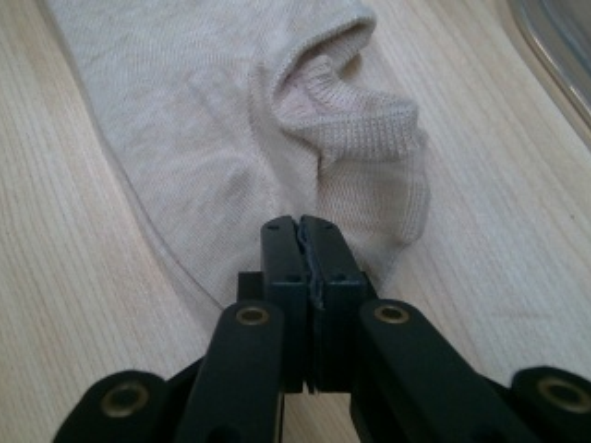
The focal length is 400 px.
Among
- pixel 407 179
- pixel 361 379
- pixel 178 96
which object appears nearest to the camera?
pixel 361 379

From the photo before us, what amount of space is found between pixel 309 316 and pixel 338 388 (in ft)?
0.045

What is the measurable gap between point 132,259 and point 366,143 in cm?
7.4

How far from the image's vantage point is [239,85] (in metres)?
0.125

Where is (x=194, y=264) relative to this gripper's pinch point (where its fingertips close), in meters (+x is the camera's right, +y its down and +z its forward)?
(-0.029, 0.006, 0.003)

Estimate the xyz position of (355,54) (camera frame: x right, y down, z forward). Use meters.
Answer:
(0.019, -0.053, 0.128)

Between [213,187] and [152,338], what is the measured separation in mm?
47

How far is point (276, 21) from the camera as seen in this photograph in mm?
129

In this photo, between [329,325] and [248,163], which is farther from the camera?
[248,163]

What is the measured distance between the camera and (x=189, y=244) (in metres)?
0.117

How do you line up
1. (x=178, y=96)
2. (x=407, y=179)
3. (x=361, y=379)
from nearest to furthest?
(x=361, y=379), (x=407, y=179), (x=178, y=96)

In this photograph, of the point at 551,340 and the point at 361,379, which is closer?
the point at 361,379

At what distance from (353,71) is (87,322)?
111mm

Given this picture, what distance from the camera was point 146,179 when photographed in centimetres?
12.0

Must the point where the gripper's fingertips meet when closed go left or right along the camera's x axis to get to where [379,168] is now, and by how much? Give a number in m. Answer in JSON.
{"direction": "right", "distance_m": 0.021}

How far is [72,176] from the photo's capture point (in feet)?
0.393

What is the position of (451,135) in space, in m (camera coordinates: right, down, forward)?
(0.047, -0.026, 0.125)

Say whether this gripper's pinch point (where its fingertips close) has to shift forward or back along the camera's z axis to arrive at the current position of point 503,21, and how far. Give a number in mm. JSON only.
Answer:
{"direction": "forward", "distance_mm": 19}

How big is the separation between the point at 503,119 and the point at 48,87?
0.472ft

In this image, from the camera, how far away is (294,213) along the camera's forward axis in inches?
4.03

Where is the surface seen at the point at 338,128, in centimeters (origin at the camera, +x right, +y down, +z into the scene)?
(1.0, -2.3, 10.0)

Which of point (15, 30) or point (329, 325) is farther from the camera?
point (15, 30)

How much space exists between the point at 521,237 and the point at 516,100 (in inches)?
1.65

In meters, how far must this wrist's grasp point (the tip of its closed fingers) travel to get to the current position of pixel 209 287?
0.027

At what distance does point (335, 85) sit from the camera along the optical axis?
0.107 metres

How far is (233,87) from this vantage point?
0.412 feet

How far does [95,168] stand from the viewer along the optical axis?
120 mm
